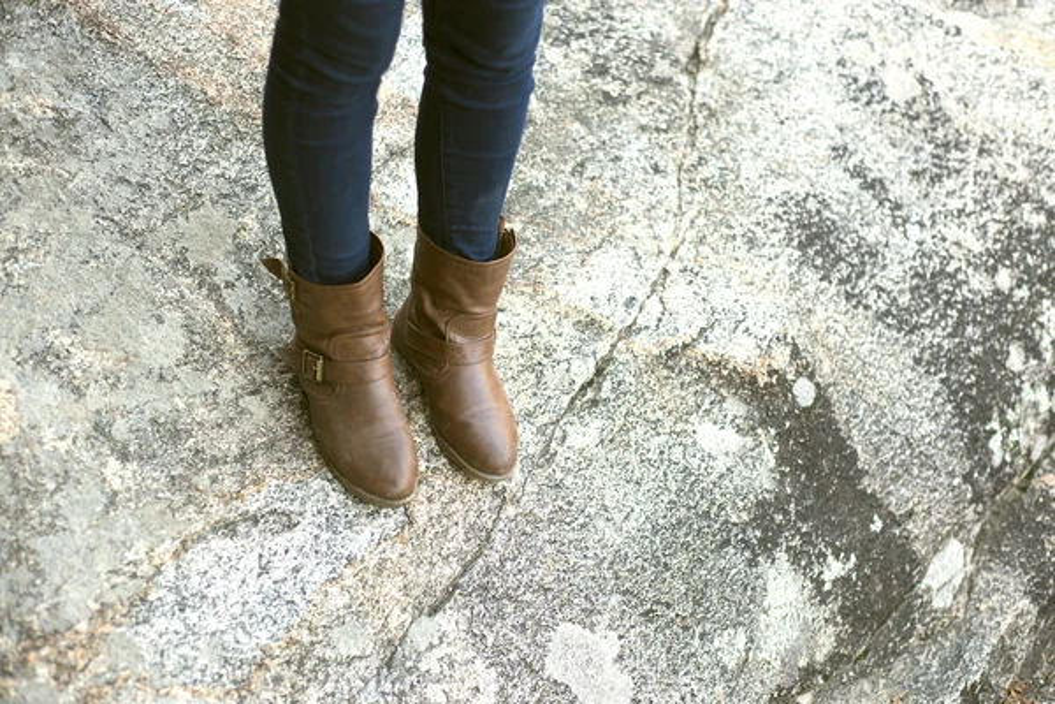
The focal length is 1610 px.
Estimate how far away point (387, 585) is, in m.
1.659
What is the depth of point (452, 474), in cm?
173.8
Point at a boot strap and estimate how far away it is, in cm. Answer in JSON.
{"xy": [334, 368], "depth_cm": 165.2}
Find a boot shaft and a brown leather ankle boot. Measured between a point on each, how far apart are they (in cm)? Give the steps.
Boot shaft: pixel (458, 289), depth ~ 166.3 cm
Brown leather ankle boot: pixel (352, 382), depth ~ 165.8 cm
Gap in the image plane ~ 14.5 cm
Depth gap = 166.3 - 165.8 = 0.5 cm
Straight-line distance = sqrt(gap in the image plane**2 + depth gap**2) = sqrt(14.5**2 + 0.5**2) = 14.5 cm
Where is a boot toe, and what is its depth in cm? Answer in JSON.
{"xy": [378, 470], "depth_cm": 165.6}
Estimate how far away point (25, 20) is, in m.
2.000
